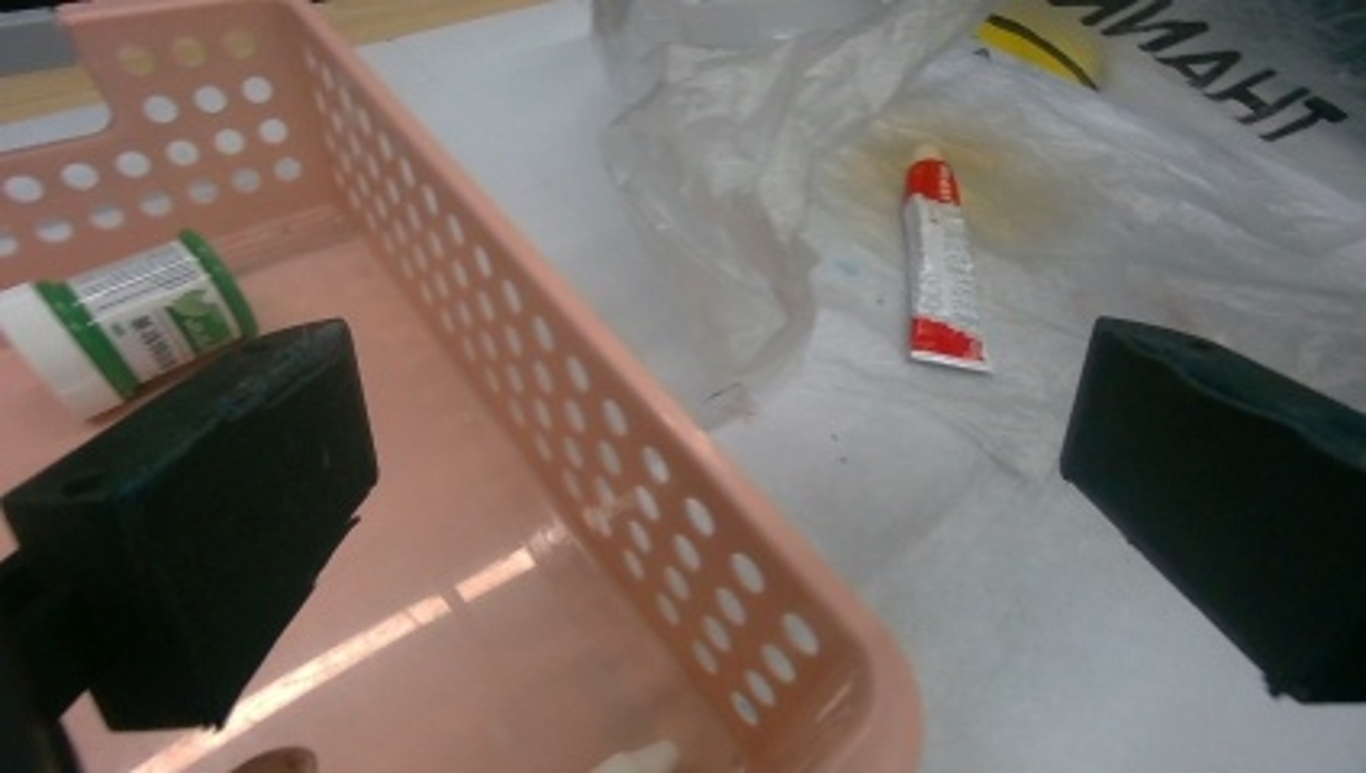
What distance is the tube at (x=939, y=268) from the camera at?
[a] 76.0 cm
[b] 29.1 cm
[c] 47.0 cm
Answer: b
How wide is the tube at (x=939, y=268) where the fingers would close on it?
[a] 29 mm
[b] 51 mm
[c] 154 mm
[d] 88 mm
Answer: a
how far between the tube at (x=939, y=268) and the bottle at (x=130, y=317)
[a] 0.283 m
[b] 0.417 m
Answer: a
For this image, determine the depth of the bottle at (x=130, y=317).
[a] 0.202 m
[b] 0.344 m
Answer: a
